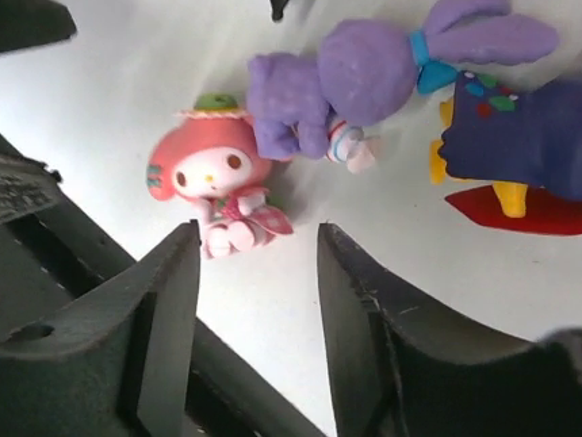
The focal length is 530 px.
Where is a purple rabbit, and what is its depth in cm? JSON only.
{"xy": [368, 66], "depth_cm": 15.9}
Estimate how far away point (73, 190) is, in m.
0.270
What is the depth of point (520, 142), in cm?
14.2
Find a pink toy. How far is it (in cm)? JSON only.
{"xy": [206, 161], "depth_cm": 18.6}
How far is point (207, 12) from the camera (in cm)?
22.4
